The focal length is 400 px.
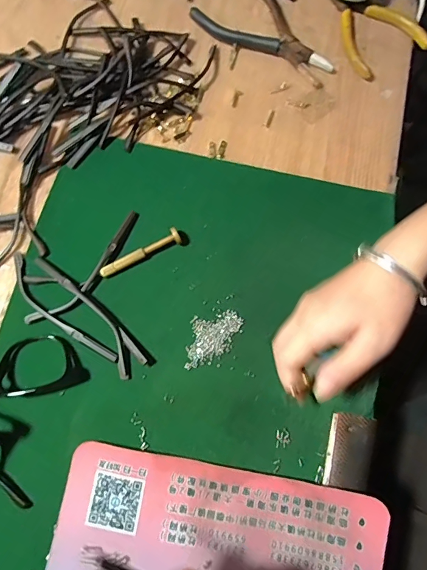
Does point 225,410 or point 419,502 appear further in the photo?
point 419,502

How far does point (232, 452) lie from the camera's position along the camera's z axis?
1.018 ft

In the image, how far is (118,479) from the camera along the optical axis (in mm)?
301

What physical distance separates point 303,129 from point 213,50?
124 mm

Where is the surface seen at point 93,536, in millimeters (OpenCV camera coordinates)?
(-89, 186, 293)

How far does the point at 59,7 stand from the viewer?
1.373ft

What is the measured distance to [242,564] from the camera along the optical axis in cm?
28.7

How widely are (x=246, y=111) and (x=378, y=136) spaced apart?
13.1cm

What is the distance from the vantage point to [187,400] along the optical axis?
0.321 meters

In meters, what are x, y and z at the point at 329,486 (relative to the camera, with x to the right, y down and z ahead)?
(0.088, 0.151, 0.298)

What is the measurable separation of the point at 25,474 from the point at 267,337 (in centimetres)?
22.0

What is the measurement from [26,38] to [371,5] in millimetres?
356

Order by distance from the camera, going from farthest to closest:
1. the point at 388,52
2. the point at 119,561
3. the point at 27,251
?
the point at 388,52
the point at 27,251
the point at 119,561

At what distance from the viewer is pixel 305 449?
31.1 centimetres

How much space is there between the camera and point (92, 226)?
361 millimetres

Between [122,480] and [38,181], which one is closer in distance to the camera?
[122,480]

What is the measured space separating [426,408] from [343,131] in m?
0.285

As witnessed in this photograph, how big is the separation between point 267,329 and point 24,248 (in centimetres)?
22.6

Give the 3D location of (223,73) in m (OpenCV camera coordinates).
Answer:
(0.010, -0.212, 0.398)

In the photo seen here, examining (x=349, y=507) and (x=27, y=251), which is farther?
(x=27, y=251)

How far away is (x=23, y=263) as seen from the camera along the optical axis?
0.348 m

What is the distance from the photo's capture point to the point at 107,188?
14.51 inches

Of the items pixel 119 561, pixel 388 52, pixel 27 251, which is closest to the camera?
pixel 119 561
